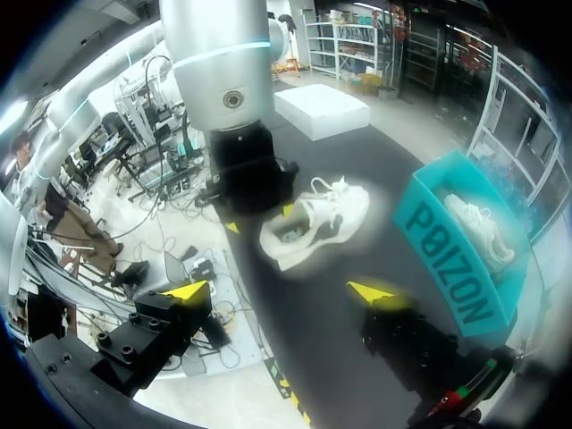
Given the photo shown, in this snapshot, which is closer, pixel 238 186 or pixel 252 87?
pixel 252 87

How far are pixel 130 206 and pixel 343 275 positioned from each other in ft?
8.289

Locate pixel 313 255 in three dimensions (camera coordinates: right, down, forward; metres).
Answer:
(0.076, 0.087, 0.416)

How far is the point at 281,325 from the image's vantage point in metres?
0.338

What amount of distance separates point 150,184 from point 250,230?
1893mm

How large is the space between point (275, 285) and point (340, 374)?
0.795ft

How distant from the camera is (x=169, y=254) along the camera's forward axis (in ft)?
3.439

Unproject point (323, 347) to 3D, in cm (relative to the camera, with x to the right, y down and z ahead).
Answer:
(8.5, 25.7, 30.0)

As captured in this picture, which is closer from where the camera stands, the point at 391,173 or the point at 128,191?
the point at 391,173

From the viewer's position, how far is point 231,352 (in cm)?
82.4

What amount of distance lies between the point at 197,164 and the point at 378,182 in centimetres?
188.5

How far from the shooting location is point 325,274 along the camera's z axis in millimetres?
386

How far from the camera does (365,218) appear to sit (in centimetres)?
44.8

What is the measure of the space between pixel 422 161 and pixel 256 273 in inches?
83.46

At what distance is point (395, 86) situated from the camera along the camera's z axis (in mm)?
2449

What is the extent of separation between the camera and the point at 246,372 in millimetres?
761

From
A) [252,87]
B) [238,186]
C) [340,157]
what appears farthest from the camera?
[340,157]

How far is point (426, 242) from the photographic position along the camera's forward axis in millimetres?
324

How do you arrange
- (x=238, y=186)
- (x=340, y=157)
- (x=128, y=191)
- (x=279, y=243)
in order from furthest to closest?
(x=128, y=191)
(x=340, y=157)
(x=279, y=243)
(x=238, y=186)

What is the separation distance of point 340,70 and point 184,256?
178.14 inches

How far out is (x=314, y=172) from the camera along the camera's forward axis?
1.843 ft

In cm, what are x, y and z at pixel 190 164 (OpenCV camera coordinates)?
(-98.9, -57.6, 188.2)
